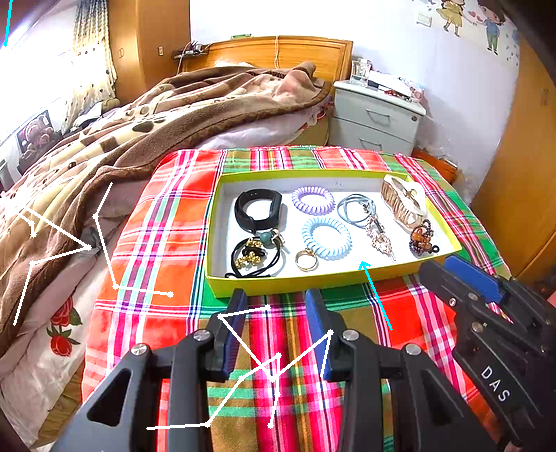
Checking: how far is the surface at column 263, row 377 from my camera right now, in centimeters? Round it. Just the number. 14
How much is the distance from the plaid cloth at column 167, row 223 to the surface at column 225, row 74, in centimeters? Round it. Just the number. 127
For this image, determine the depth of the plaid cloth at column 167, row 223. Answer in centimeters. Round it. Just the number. 24
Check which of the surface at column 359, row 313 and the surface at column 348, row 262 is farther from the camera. surface at column 348, row 262
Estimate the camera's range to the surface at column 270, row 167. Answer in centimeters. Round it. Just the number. 32
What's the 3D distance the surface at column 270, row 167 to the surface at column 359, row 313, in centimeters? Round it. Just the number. 25
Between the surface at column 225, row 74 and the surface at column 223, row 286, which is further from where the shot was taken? surface at column 225, row 74
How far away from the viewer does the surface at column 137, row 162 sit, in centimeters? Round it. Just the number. 38
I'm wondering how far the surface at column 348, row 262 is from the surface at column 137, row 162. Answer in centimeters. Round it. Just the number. 46
